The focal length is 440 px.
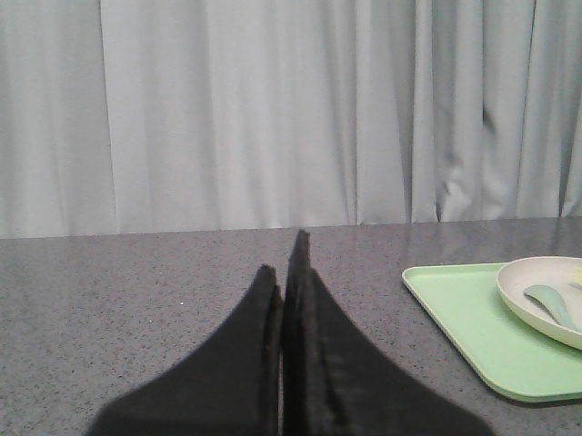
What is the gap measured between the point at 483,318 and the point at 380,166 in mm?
382

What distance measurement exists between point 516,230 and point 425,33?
40.2 cm

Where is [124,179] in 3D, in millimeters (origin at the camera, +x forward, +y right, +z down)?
(798, -299, -33)

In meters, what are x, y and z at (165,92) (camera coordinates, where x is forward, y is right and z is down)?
(0.768, -0.216, -0.181)

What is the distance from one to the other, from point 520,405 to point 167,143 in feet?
2.107

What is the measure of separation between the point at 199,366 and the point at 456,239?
2.591ft

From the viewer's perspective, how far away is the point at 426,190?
0.872 meters

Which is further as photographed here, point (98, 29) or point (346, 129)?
point (346, 129)

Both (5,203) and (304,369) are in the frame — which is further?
(5,203)

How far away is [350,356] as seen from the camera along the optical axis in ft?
0.252

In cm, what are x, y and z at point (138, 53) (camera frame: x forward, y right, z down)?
(74.7, -25.5, -24.1)

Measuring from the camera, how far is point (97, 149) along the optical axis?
0.779 metres

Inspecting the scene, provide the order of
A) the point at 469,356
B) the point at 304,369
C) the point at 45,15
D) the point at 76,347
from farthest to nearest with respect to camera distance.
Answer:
the point at 45,15 → the point at 76,347 → the point at 469,356 → the point at 304,369

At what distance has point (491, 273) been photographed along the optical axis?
646 millimetres

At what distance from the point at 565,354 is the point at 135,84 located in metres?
0.712

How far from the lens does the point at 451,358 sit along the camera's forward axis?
452mm

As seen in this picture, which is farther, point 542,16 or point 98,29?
point 542,16

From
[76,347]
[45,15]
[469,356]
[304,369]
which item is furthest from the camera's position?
[45,15]

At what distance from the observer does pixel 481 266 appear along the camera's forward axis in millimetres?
652

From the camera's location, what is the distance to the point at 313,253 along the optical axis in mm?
734

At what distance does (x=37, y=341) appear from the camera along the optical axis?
0.487m

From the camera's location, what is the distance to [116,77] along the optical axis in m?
0.752

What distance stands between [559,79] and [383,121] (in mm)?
354
